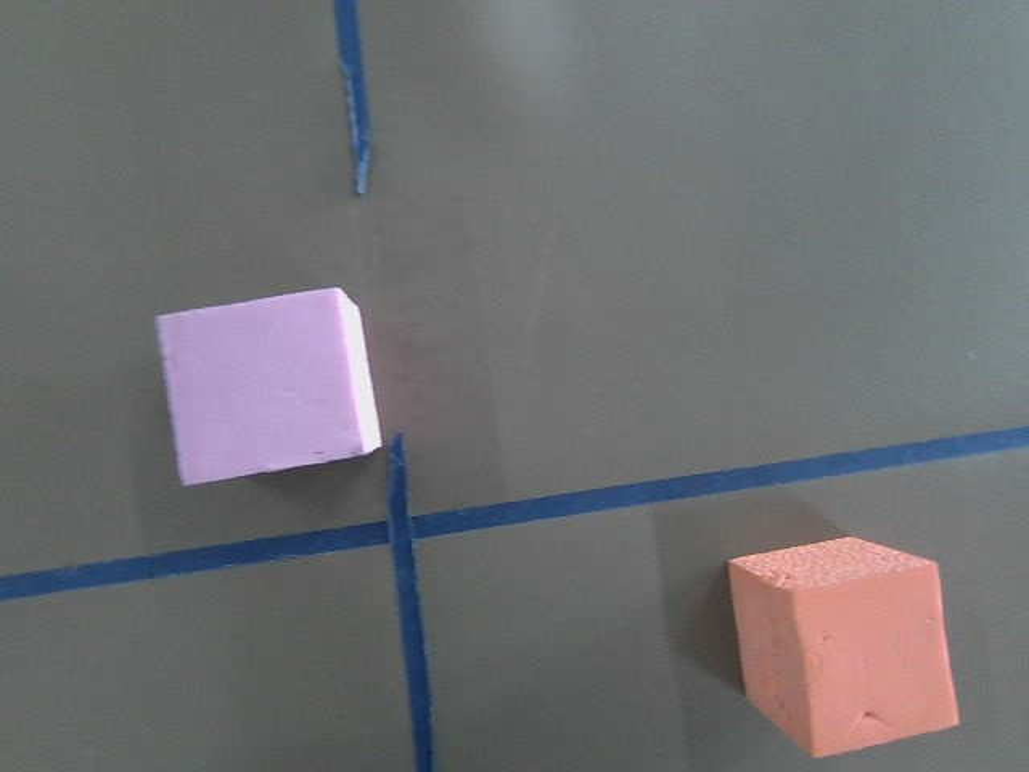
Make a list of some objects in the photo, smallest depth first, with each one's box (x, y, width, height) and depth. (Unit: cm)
1. purple foam cube: [156, 288, 225, 196], 25.7 cm
2. pink foam cube: [730, 537, 228, 219], 27.3 cm

